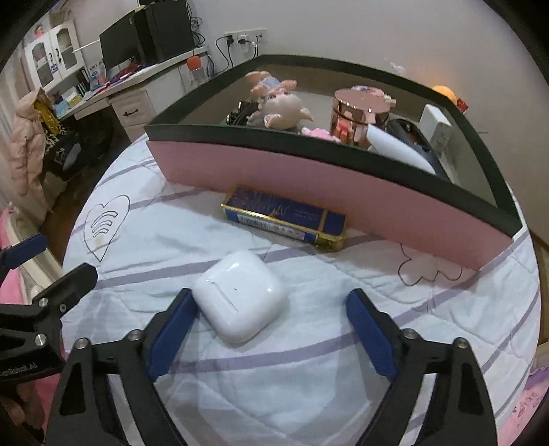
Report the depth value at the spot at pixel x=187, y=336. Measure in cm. The depth is 10.1 cm.
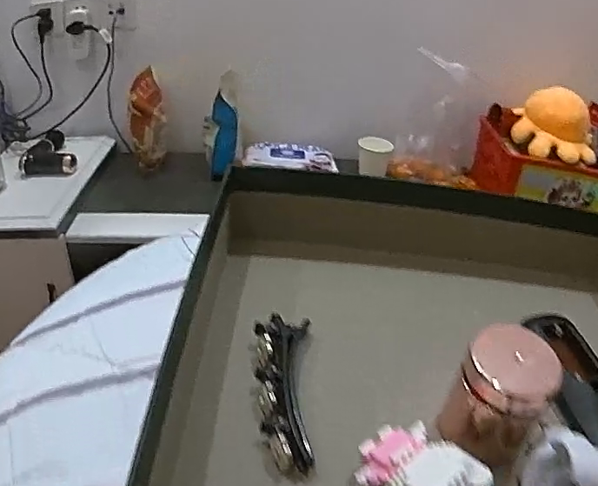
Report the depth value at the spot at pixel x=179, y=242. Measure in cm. The depth is 36.6 cm.
